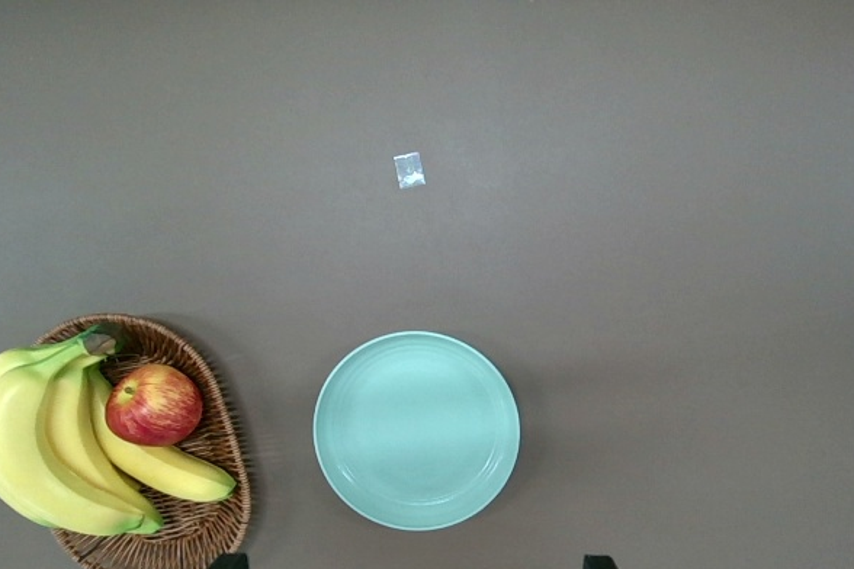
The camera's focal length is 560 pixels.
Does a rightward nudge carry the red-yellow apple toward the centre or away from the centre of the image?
toward the centre
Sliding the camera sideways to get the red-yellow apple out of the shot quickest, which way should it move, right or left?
right
